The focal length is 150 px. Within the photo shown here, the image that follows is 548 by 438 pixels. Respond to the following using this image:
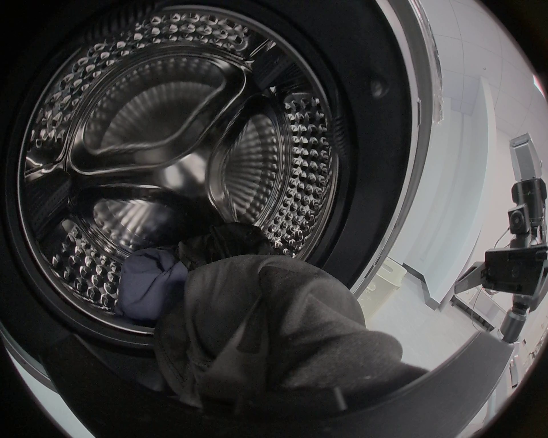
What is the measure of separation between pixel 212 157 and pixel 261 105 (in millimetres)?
174

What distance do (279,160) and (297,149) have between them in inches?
2.62

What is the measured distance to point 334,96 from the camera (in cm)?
9.9

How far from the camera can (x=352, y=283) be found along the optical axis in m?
0.14

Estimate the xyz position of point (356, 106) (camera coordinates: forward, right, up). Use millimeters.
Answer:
(88, 64, 86)

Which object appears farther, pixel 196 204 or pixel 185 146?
pixel 196 204

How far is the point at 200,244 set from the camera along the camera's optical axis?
0.758 feet

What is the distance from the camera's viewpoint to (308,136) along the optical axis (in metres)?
0.30

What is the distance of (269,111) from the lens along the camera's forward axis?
0.31m

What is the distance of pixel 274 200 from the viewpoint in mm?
430

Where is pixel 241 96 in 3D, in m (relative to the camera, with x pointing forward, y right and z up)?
(0.256, -0.068, 0.258)

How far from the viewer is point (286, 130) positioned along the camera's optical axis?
33.5 centimetres

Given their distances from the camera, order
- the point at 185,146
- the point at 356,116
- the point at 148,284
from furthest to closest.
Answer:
the point at 185,146
the point at 148,284
the point at 356,116

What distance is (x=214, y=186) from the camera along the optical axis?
28.4 centimetres

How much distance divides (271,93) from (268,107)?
33 mm

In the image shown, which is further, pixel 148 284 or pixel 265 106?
pixel 265 106

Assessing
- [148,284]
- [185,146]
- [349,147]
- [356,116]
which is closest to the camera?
[356,116]

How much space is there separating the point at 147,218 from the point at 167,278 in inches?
6.54

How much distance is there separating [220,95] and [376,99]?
282 mm

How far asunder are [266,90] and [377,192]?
0.33 m

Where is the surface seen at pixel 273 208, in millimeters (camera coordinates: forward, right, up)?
(432, 0, 27)

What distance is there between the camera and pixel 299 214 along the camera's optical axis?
36.4 cm

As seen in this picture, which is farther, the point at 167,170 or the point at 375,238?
the point at 167,170
